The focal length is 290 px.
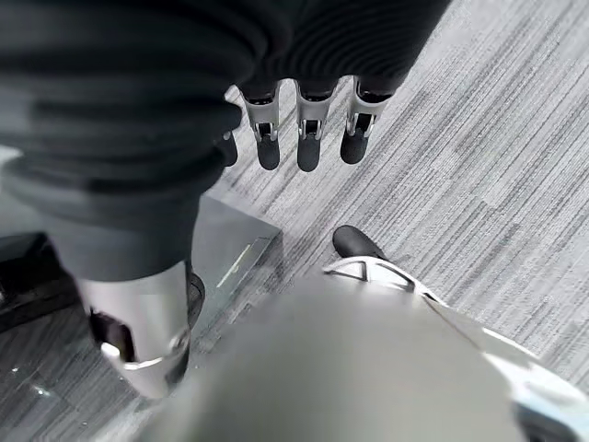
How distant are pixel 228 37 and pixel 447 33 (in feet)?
2.285

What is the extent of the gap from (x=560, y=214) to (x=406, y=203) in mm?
276

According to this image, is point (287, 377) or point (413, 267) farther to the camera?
point (413, 267)

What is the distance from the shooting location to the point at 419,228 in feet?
1.814

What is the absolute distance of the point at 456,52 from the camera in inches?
21.77

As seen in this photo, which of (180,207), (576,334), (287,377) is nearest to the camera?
(180,207)

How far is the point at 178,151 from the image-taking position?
0.058 meters

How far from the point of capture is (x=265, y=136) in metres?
0.167

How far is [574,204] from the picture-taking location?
0.526 metres

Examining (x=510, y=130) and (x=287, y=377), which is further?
(x=510, y=130)

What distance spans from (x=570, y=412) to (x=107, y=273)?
0.178 m

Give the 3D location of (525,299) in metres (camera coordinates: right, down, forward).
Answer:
(0.453, 0.120, 0.532)

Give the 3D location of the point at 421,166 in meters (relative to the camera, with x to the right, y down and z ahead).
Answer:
(0.271, -0.131, 0.556)

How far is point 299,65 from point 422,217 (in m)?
0.543

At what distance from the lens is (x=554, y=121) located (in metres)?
0.537

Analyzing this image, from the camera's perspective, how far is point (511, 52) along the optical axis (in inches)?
21.51

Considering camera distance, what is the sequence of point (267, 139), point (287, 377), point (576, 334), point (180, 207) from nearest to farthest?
1. point (180, 207)
2. point (287, 377)
3. point (267, 139)
4. point (576, 334)

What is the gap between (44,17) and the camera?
0.129 feet

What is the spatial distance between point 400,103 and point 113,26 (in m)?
0.625

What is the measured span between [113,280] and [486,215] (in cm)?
63.7

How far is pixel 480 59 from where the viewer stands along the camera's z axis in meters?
0.550

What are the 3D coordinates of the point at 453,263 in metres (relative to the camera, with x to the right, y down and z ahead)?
(0.326, 0.055, 0.546)

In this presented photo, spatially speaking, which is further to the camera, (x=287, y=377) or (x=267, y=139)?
(x=267, y=139)
